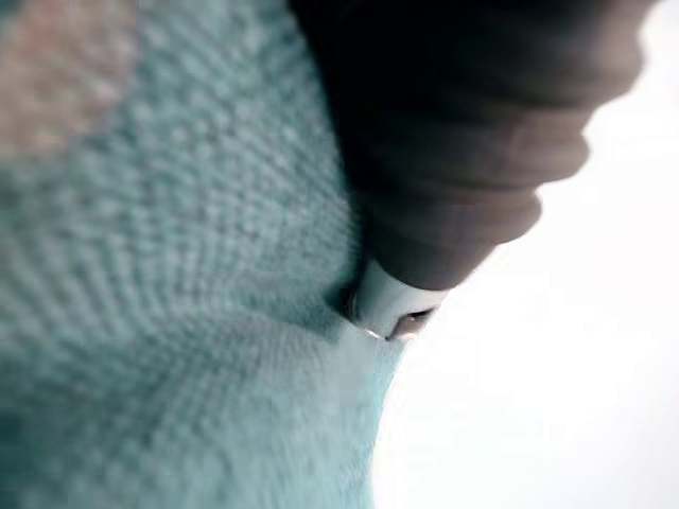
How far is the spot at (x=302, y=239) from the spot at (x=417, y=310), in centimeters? 3.8 cm
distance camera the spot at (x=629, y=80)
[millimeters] 49 mm
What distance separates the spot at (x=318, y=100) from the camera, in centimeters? 6.3 cm
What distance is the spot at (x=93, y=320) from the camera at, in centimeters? 4.2 cm
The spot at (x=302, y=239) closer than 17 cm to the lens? Yes
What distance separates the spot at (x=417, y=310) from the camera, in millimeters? 89 mm
